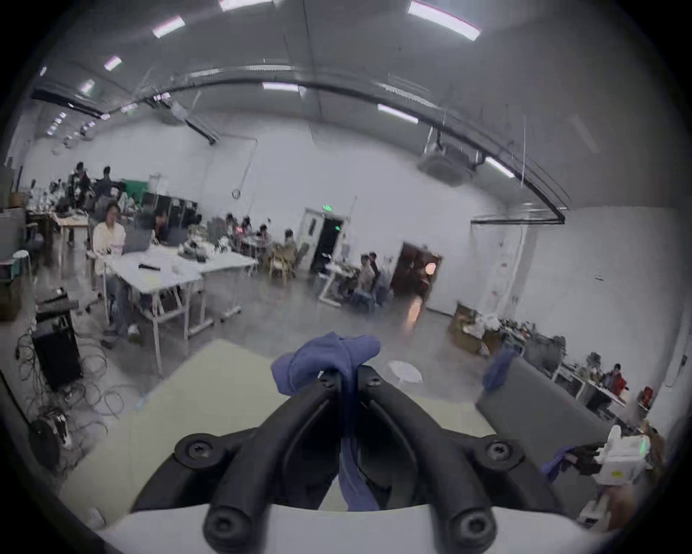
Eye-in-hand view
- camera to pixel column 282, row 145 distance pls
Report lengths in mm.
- 6145 mm
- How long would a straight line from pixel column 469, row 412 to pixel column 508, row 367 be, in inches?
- 17.3 in
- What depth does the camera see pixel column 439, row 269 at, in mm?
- 7004 mm
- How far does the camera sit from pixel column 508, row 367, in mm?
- 1063 mm
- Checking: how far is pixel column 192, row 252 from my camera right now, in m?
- 1.666 m
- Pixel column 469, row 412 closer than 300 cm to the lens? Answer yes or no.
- yes
